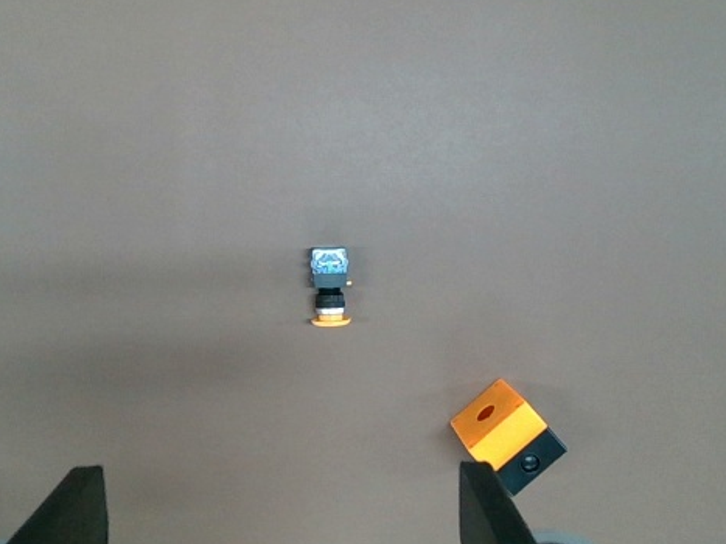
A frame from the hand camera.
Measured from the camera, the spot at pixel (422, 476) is 65 cm away.
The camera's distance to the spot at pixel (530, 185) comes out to 61 cm.
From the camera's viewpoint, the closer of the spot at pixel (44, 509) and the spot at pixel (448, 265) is the spot at pixel (44, 509).
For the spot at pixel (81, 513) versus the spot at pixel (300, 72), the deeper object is the spot at pixel (300, 72).
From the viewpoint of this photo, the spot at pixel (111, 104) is 56 cm away.
